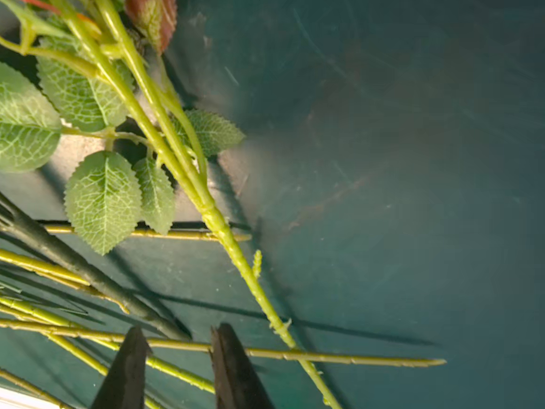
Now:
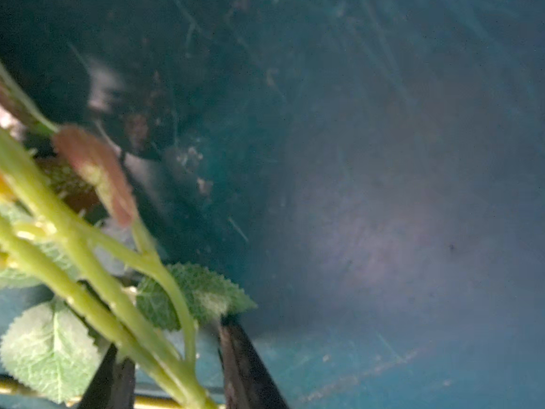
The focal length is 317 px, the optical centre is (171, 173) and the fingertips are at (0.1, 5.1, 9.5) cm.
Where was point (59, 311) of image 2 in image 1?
[109, 157]
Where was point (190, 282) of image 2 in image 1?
[197, 124]
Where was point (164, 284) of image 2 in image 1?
[183, 123]
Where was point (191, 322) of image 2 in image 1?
[202, 154]
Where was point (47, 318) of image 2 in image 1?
[101, 162]
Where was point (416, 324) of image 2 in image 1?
[360, 153]
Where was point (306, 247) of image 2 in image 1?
[278, 87]
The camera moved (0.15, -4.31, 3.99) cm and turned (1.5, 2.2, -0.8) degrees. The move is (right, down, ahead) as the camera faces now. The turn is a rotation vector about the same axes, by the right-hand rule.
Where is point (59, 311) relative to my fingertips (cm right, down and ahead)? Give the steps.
Same point in image 1: (109, 157)
Lens distortion: small
Corrected for the turn = (109, 157) rotated by (-1.5, -2.2, 0.8) degrees = (97, 164)
Disparity in y = 164 - 311 = -147 px
Pixels from centre = 164 - 173 = -9 px
Depth = (focal length * move down - pixels from centre * move ahead) / disparity = (317 * (-4.31) - (-9) * 3.99) / (-147) = (-1366.27 - (-35.91)) / (-147) = -1330.36 / (-147) = 9.1 cm
Right of the camera ~ -3.2 cm
Down from the camera ~ 3.7 cm
Offset = (right, down, depth) - fingertips = (-3.2, 3.7, 9.1) - (0.1, 5.1, 9.5) = (-3.3, -1.4, -0.4) cm
Between the fingers? maybe
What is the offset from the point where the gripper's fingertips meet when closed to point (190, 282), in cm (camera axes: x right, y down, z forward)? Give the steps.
Same point in image 1: (197, 124)
Lens distortion: small, but non-square pixels can throw off triangulation
Depth by eye ~ 8.1 cm
Right of the camera ~ 0.5 cm
Down from the camera ~ 2.6 cm
Offset = (right, down, depth) - fingertips = (0.5, 2.6, 8.1) - (0.1, 5.1, 9.5) = (0.4, -2.5, -1.4) cm
Between the fingers? no
